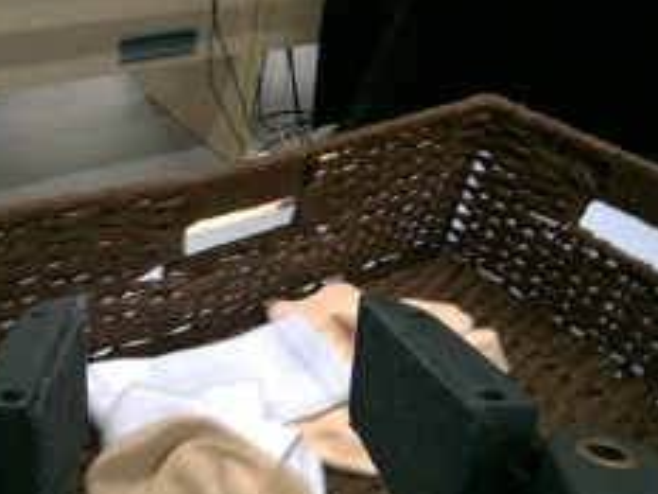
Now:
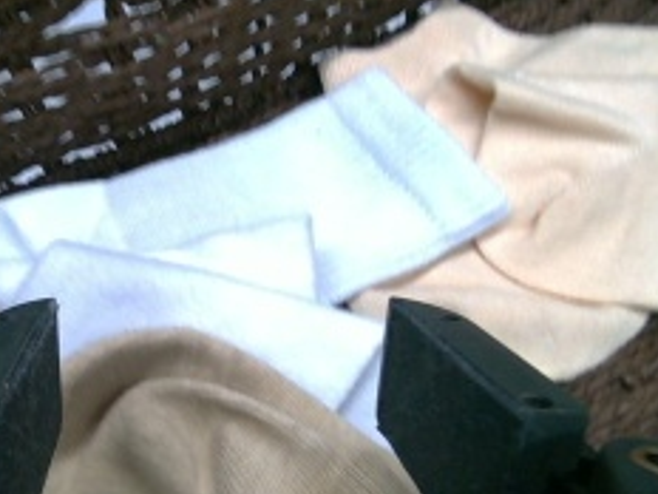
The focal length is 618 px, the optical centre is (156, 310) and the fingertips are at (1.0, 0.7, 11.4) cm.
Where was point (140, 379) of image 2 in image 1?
[183, 441]
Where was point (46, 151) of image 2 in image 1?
[117, 340]
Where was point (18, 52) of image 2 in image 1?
[119, 289]
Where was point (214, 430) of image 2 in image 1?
[220, 462]
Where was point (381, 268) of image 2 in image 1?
[299, 411]
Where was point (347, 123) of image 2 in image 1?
[281, 338]
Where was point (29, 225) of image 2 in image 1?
[108, 378]
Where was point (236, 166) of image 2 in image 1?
[222, 355]
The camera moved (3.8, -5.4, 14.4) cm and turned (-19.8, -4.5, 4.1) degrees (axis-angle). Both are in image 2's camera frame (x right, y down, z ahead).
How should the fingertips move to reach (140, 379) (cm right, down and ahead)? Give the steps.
Match in image 1: (183, 441)
Lens distortion: small
Without the rotation = (183, 441) rotated by (19.8, 4.5, -4.1) degrees = (233, 221)
Shift in y = 221 - 379 = -158 px
Pixels from centre = 221 - 310 = -89 px
Depth = (focal length * move down - pixels from centre * move ahead) / shift = (618 * (-5.4) - (-89) * 14.4) / (-158) = (-3337.2 - (-1281.6)) / (-158) = -2055.6 / (-158) = 13.0 cm
Right of the camera = (x - centre x) * depth / focal length = (140 - 156) * 13.0 / 618 = -0.3 cm
Down from the camera = (y - centre y) * depth / focal length = (379 - 310) * 13.0 / 618 = 1.5 cm
From the fingertips = (right, down, depth) - fingertips = (-0.3, 1.5, 13.0) - (1.0, 0.7, 11.4) = (-1.3, 0.8, 1.6) cm
Between the fingers? maybe
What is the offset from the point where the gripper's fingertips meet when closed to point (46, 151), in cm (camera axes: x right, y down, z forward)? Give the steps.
Match in image 1: (117, 340)
Lens distortion: small
Without the rotation = (117, 340) rotated by (19.8, 4.5, -4.1) degrees = (160, 122)
Shift in x = 160 - 46 = 114 px
Pixels from centre = 160 - 156 = 4 px
Depth = (focal length * move right - pixels from centre * move ahead) / shift = (618 * 3.8 - 4 * 14.4) / 114 = (2348.4 - 57.6) / 114 = 2290.8 / 114 = 20.1 cm
Right of the camera = (x - centre x) * depth / focal length = (46 - 156) * 20.1 / 618 = -3.6 cm
Down from the camera = (y - centre y) * depth / focal length = (151 - 310) * 20.1 / 618 = -5.2 cm
From the fingertips = (right, down, depth) - fingertips = (-3.6, -5.2, 20.1) - (1.0, 0.7, 11.4) = (-4.6, -5.9, 8.7) cm
Between the fingers? no
